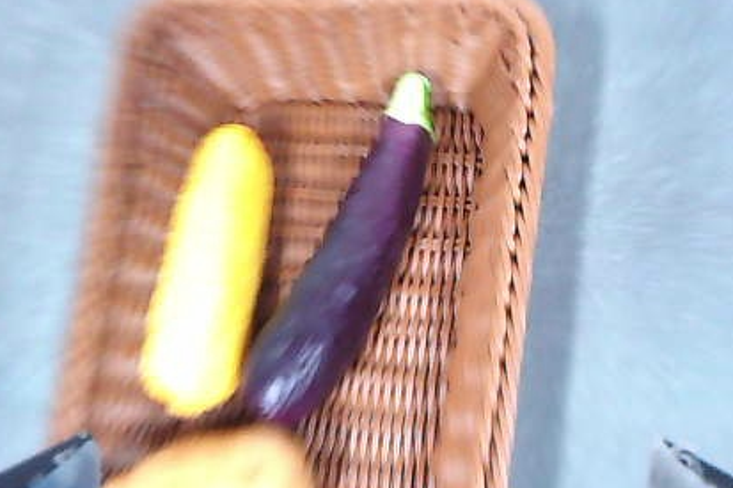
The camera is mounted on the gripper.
The distance separating the corn from the fingertips is 22.6 centimeters.
Ignoring sideways offset, the basket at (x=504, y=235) is ahead of the fingertips along the approach axis by 18.4 centimeters.
Compared with the jaws, the basket is off to the right.
